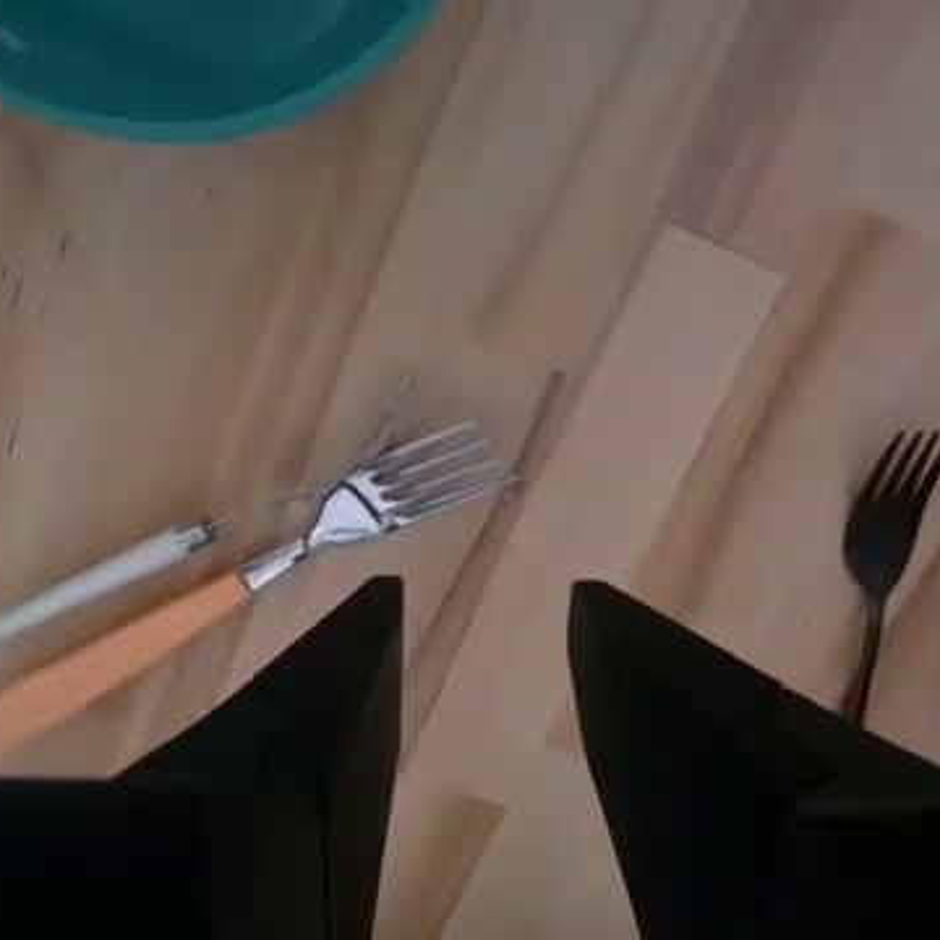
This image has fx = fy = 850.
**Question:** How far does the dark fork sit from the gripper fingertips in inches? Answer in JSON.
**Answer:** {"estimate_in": 8.5}

